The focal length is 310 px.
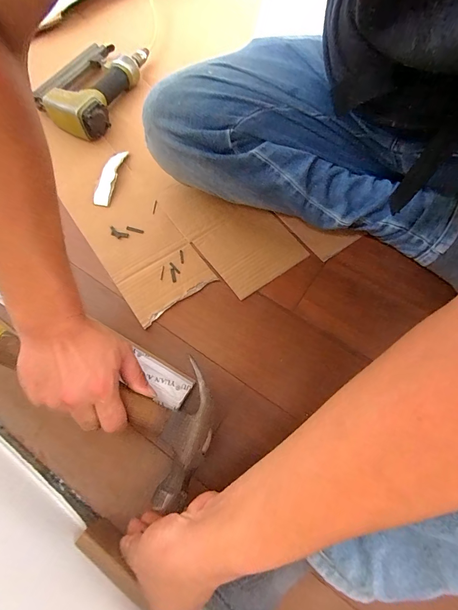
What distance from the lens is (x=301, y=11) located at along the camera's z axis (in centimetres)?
89.6

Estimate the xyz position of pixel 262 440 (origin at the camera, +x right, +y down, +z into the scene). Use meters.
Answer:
(0.040, 0.164, 0.369)

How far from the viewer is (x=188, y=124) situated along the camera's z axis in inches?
15.59

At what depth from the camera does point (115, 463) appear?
0.368 metres

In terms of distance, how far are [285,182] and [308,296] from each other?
0.542 ft

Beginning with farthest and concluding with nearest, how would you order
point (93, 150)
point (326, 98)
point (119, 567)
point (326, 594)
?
point (93, 150), point (326, 98), point (326, 594), point (119, 567)

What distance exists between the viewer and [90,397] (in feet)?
0.939

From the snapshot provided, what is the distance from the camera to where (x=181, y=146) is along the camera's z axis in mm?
410

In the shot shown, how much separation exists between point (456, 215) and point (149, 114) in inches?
17.39

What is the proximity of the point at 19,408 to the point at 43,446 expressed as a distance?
5.8 cm

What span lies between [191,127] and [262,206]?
15.2 cm

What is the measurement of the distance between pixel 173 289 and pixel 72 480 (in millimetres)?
264

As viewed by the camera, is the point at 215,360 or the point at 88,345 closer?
the point at 88,345

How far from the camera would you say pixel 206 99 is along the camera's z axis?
1.287 feet

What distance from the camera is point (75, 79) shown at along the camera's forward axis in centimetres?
62.8

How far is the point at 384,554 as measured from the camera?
0.227 meters

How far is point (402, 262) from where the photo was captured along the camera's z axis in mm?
466

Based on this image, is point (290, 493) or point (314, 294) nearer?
point (290, 493)

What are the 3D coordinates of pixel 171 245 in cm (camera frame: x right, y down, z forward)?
(-9.1, -9.4, 48.3)

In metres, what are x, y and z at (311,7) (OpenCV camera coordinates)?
(0.241, -0.874, 0.895)

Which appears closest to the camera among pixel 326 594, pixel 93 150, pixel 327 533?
pixel 327 533

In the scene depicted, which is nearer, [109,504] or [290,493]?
[290,493]

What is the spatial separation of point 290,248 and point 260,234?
5.4cm
